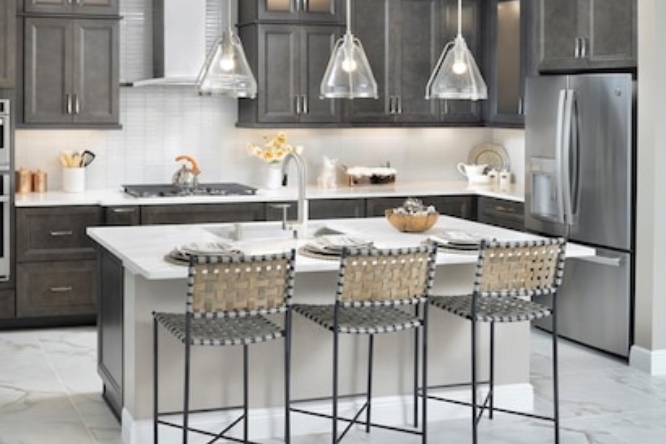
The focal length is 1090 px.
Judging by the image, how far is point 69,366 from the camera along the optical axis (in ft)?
20.3

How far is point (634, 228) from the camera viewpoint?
20.6ft

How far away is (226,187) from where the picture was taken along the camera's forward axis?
7769 mm

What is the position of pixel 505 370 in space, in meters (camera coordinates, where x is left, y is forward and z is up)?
(-0.85, 5.36, -0.72)

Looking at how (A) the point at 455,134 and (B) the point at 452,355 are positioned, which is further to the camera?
(A) the point at 455,134

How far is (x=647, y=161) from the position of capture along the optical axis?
241 inches

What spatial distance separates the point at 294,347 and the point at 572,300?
2497mm

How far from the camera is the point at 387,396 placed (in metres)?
5.16

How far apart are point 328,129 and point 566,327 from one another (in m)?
2.47

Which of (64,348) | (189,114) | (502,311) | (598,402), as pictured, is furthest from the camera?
(189,114)

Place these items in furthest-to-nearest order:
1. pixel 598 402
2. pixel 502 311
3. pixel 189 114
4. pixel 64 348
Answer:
pixel 189 114, pixel 64 348, pixel 598 402, pixel 502 311

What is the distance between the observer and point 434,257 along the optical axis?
4.53 metres

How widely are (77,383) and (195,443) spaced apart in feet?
4.36

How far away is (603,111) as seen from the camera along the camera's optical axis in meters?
6.36

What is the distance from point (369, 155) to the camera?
852 centimetres

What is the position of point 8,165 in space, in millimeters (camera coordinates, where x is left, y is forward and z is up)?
(2079, 6948, 365)

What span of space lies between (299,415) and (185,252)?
101 centimetres

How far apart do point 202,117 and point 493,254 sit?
12.8ft

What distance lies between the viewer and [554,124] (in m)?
6.73

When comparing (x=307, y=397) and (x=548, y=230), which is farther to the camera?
(x=548, y=230)

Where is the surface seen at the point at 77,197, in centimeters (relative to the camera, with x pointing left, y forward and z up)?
(172, 728, 16)

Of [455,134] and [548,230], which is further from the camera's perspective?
[455,134]

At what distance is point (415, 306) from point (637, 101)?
6.82ft
